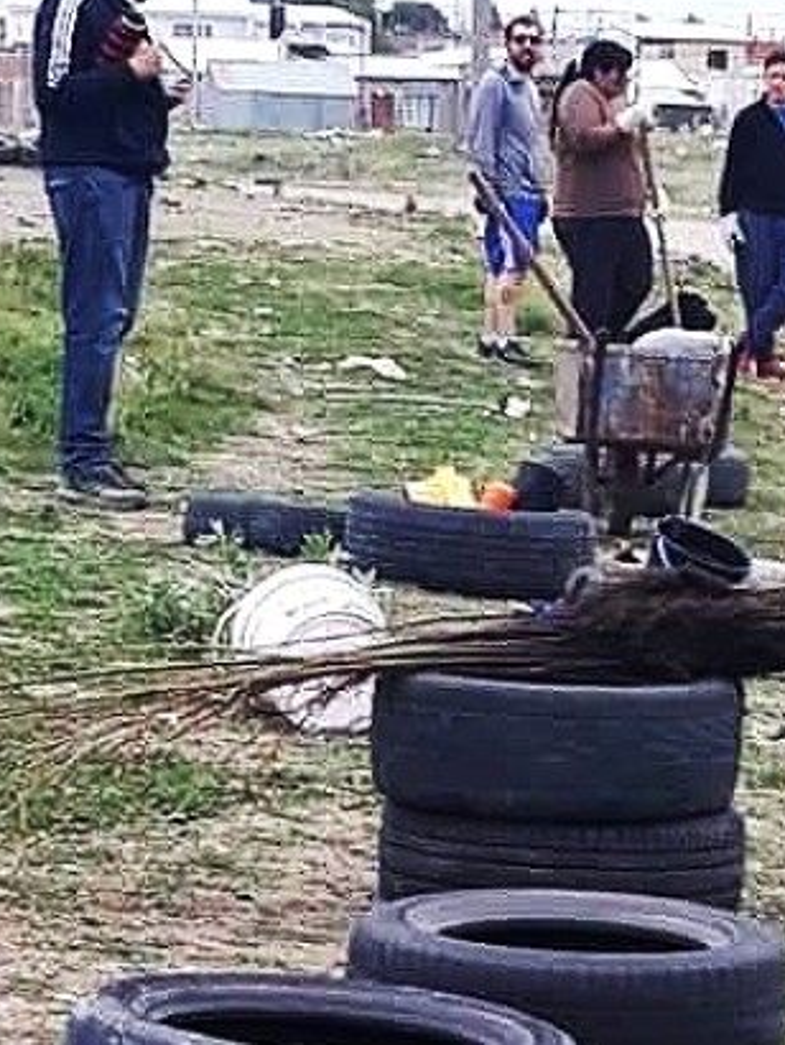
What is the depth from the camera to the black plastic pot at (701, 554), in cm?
850.4
